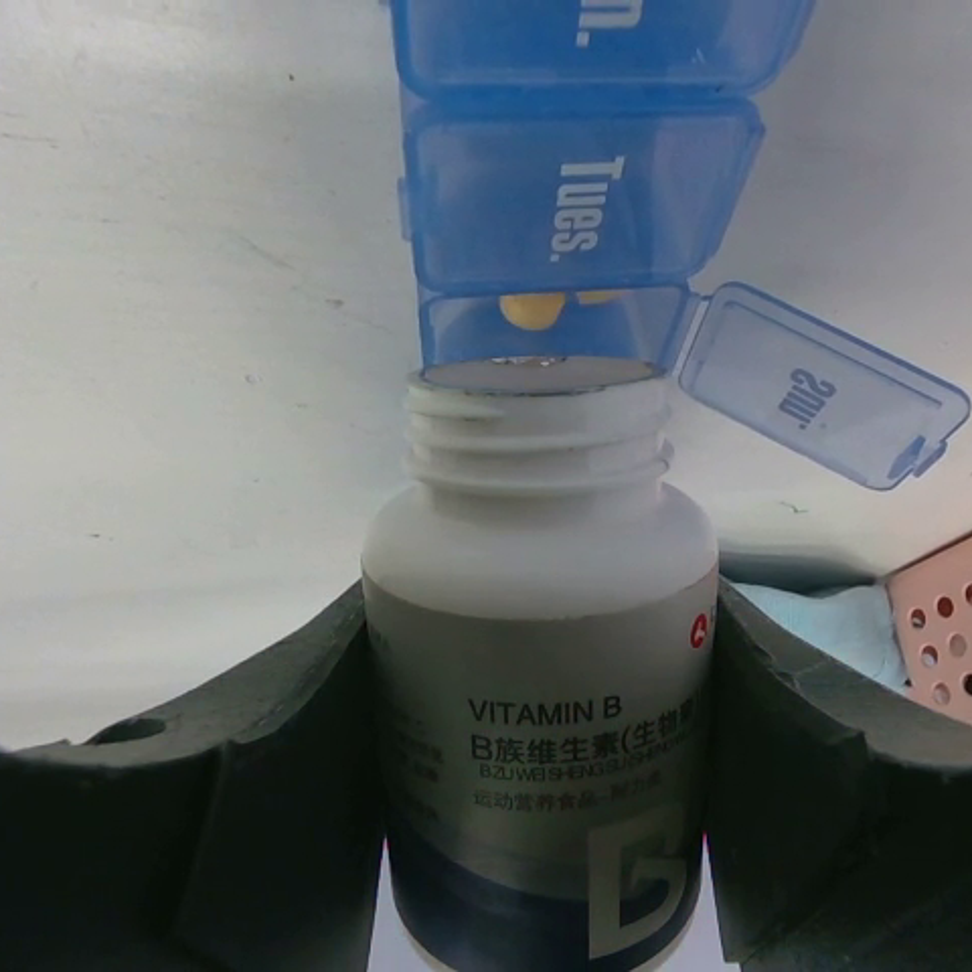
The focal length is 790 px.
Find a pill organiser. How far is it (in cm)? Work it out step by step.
Pixel: (460, 49)
Edges: (395, 51), (794, 51)
Apparent size = 794 - 395 = 399 px
Actual size ≈ 3.9 cm
Distance from the camera = focal length * actual size / apparent size = 790 * 3.9 / 399 = 7.7 cm
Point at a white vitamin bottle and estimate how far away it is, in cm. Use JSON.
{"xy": [541, 578], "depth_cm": 9.0}
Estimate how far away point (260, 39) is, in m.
0.09
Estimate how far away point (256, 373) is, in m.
0.14
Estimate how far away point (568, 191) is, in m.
0.09
